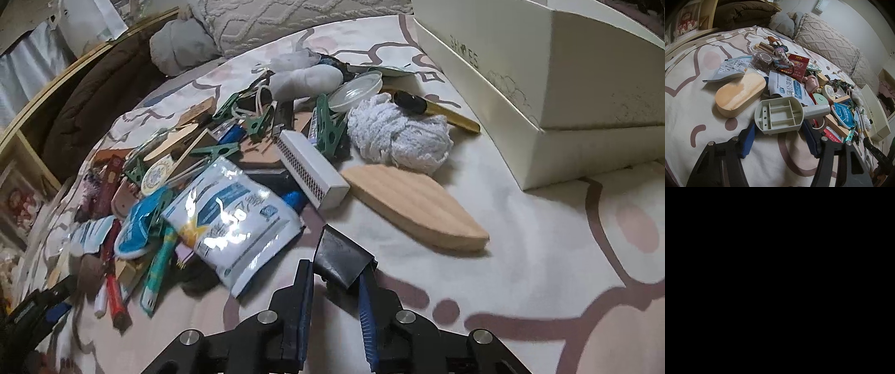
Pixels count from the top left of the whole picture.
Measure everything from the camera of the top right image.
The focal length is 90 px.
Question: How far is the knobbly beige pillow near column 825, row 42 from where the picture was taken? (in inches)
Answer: Approximately 22.7 inches.

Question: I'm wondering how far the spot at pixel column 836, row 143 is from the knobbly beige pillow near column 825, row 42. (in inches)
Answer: About 32.5 inches apart.

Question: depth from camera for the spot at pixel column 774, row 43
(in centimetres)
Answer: Maybe 21.1 centimetres.

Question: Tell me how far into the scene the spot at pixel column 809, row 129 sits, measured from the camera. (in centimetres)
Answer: Its depth is about 9.1 centimetres.

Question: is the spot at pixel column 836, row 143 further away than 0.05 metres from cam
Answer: yes

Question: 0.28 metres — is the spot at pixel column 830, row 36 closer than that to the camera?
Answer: no

